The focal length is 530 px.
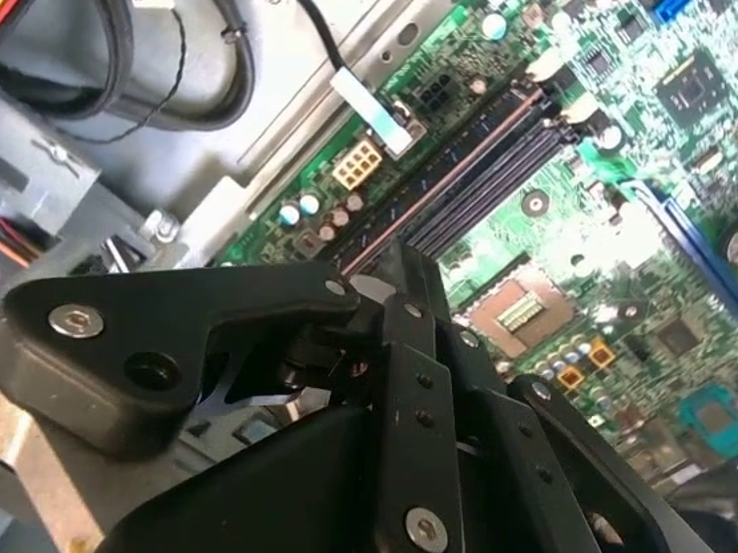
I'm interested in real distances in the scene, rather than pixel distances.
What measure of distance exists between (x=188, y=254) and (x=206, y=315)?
6.77 inches

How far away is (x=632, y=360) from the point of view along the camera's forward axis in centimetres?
26.0

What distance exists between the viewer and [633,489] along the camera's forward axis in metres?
0.091

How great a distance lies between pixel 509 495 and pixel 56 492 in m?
0.060

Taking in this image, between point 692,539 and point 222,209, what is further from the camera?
point 222,209

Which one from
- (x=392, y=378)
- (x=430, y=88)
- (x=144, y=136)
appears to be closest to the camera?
(x=392, y=378)

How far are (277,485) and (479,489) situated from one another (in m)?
0.033

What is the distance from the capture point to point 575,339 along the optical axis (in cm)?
25.2

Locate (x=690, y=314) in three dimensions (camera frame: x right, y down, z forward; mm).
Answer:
(156, 18, 246)

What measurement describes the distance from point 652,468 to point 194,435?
0.254m

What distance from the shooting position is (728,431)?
244 mm

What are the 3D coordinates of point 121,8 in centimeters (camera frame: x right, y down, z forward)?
(-8.3, -9.0, 18.0)

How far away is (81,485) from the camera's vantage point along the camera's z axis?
6.2 centimetres

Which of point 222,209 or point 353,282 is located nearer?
point 353,282

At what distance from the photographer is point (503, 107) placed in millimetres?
187

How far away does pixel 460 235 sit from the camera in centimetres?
22.6

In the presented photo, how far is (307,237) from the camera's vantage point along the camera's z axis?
0.744ft

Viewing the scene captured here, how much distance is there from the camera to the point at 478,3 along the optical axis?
19.1cm

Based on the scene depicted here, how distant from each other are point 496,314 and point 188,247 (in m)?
0.145

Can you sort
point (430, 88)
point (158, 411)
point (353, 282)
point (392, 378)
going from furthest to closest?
point (430, 88) > point (353, 282) > point (392, 378) > point (158, 411)

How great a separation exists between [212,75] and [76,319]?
174 millimetres

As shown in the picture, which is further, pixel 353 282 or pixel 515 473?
pixel 353 282

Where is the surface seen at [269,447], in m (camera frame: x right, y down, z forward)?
(-0.014, 0.024, 0.074)
